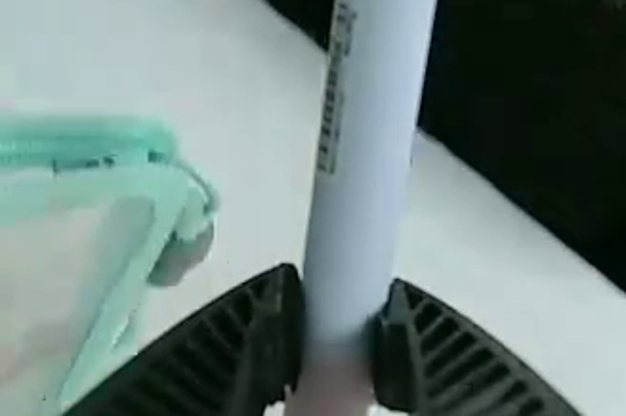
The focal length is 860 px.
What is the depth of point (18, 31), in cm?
48.1
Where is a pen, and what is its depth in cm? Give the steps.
Pixel: (354, 79)
Edges: (314, 185), (402, 199)
Size in the image = sqrt((402 - 314)^2 + (199 - 185)^2) = 89 px
Actual size ≈ 1.3 cm
Depth = focal length * actual size / size in the image = 860 * 1.3 / 89 = 12.6 cm
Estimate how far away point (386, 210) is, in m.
0.128
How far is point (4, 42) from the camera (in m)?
0.473
